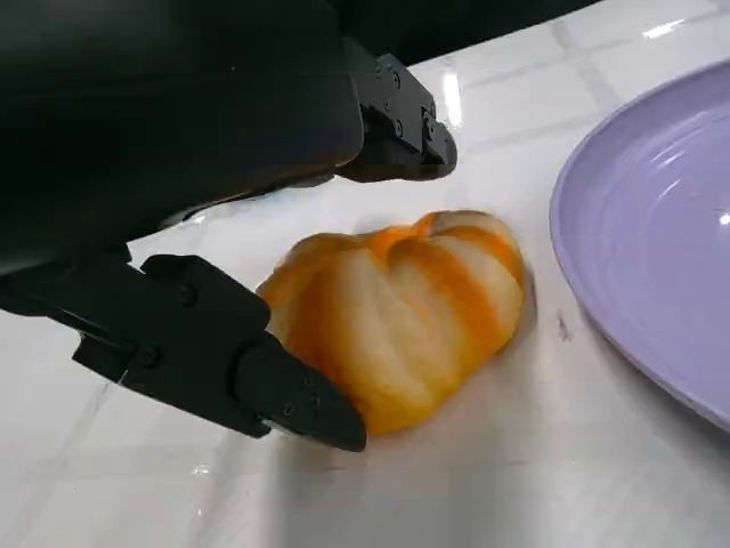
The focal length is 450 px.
the surface at x=613, y=421 depth (millimetres):
128
the bread at pixel x=400, y=314 depth (millimetres):
134
the surface at x=455, y=257 depth (millimetres):
145
the surface at x=244, y=208 depth (millimetres):
313
the surface at x=703, y=217 depth (millimetres):
163
the surface at x=194, y=497 depth (millimetres):
159
